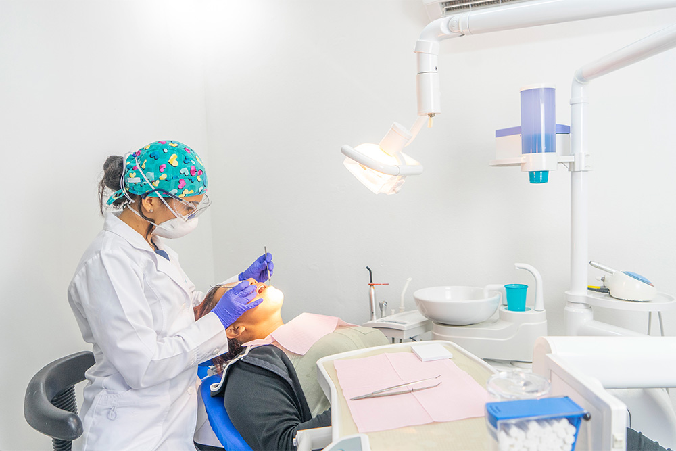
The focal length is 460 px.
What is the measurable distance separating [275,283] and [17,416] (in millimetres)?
1274

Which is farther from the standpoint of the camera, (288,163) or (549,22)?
(288,163)

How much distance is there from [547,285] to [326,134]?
4.10 ft

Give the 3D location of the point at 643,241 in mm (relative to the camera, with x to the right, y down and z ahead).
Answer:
(1204, 61, 1827)

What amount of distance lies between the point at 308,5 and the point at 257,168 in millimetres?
868

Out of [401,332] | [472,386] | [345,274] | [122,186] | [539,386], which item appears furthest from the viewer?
[345,274]

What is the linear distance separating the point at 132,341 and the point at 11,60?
1018 mm

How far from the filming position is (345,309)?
2371 millimetres

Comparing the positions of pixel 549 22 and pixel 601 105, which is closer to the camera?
pixel 549 22

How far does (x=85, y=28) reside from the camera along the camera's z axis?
178cm

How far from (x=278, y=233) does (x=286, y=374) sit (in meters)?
1.18

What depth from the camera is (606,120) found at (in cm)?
185

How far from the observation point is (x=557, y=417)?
61 centimetres

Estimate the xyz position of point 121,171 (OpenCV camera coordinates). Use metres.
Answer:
(-0.62, -0.16, 1.34)

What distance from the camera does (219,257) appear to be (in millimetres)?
2621

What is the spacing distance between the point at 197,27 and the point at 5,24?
1206mm

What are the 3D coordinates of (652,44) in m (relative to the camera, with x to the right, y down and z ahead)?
(0.73, -0.42, 1.08)

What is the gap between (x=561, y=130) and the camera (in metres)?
1.59

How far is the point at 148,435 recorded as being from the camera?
1.22m

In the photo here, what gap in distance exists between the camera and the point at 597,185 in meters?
1.88

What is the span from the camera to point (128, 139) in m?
1.99

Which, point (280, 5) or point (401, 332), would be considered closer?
point (401, 332)

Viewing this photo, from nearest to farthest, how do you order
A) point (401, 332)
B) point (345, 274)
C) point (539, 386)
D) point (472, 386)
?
1. point (539, 386)
2. point (472, 386)
3. point (401, 332)
4. point (345, 274)
